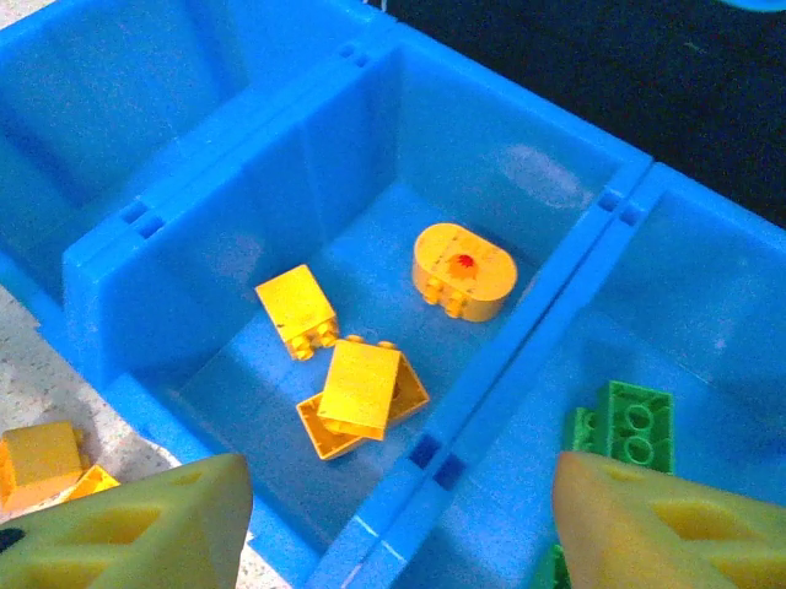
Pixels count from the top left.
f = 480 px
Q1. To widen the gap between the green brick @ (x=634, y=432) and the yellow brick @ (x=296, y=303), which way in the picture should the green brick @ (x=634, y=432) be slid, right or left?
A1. right

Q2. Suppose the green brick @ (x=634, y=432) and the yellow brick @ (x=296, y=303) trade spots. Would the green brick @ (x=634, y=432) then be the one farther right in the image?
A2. no

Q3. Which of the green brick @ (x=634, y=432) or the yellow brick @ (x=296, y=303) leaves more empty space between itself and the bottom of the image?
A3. the yellow brick

